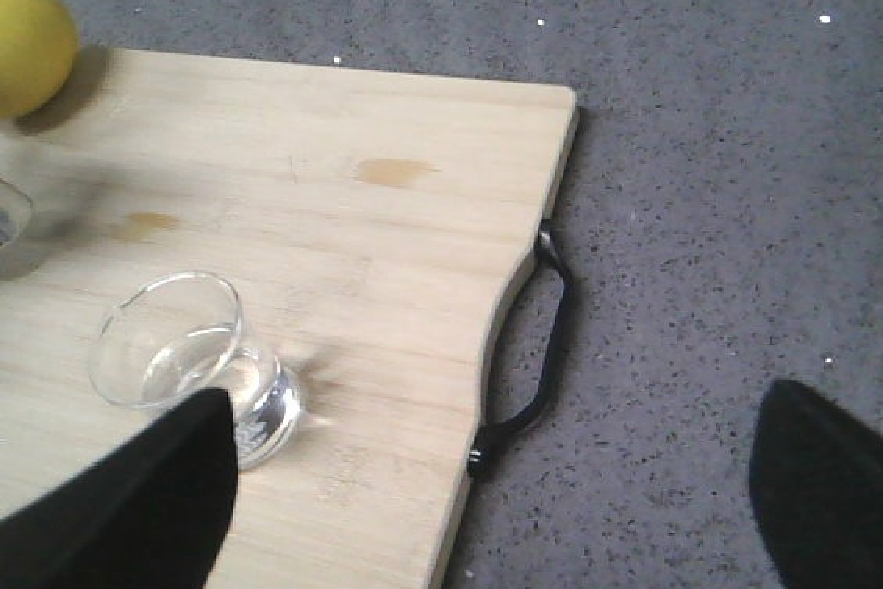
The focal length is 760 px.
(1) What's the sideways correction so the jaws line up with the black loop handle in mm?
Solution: left by 4 millimeters
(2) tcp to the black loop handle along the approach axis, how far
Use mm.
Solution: about 130 millimeters
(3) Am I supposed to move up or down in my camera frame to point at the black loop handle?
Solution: down
